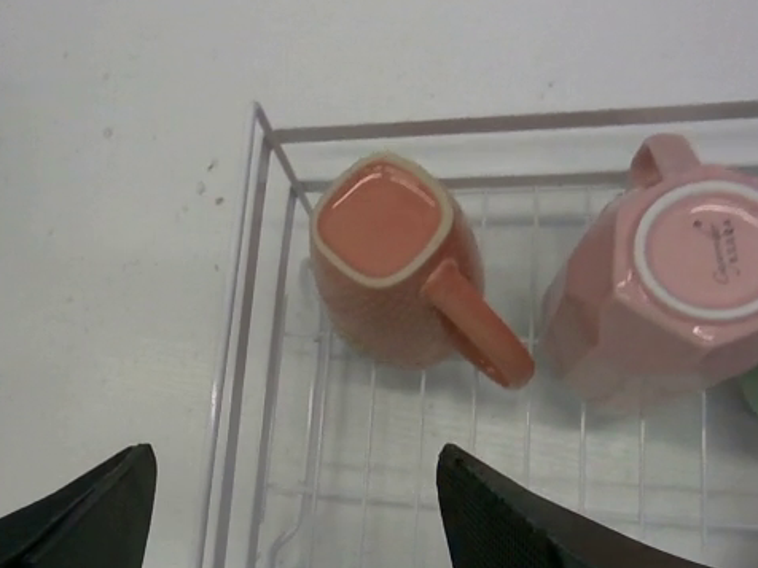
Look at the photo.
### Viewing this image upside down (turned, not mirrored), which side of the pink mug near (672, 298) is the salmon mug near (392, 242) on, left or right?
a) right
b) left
a

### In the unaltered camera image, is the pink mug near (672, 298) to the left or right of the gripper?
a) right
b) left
a

